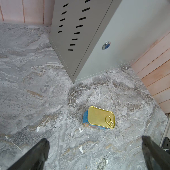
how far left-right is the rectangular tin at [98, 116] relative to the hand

0.015 metres to the right

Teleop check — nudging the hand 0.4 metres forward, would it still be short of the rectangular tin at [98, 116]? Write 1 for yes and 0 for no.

0

